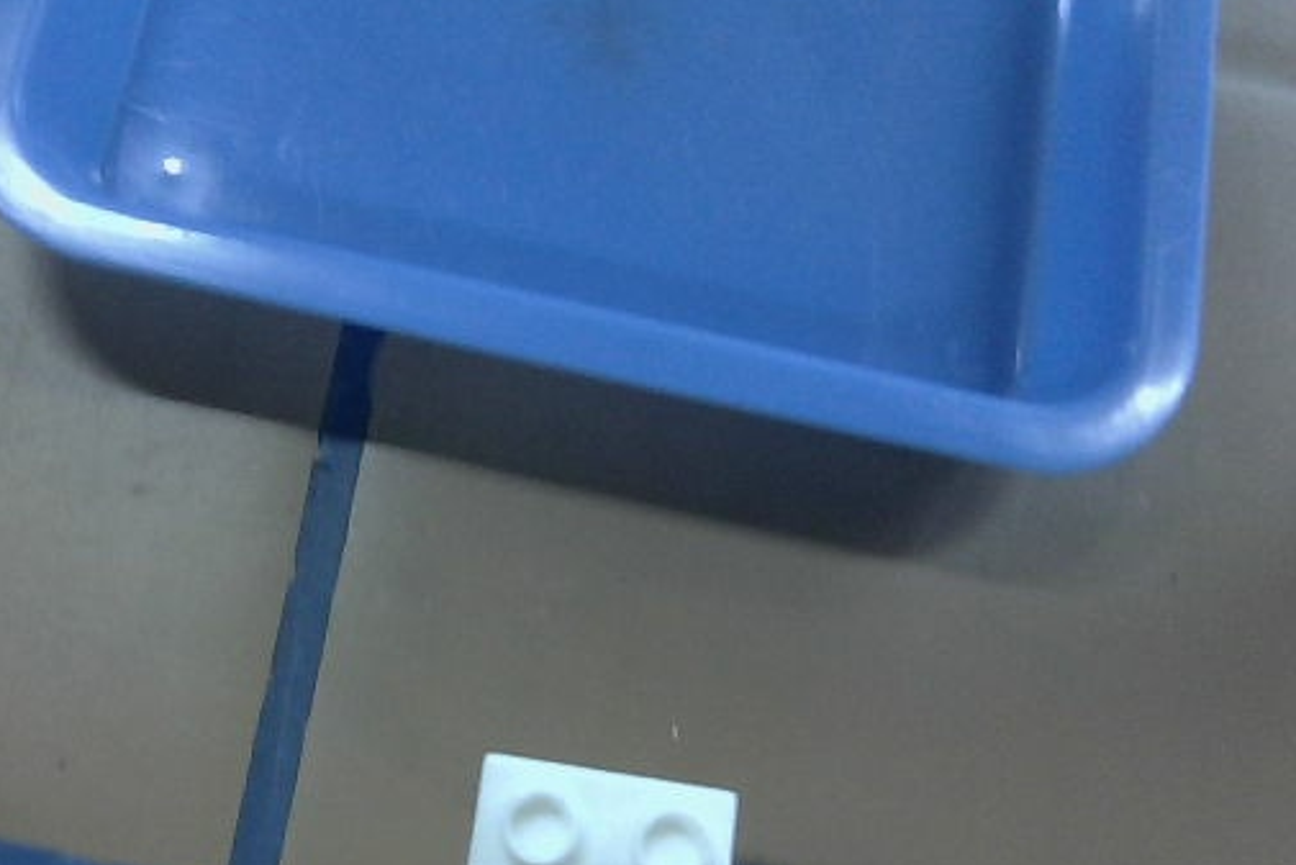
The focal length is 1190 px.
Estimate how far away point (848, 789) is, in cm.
25.7
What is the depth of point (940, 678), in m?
0.264
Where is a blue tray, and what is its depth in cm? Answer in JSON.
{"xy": [861, 206], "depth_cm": 28.6}
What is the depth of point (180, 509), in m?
0.257
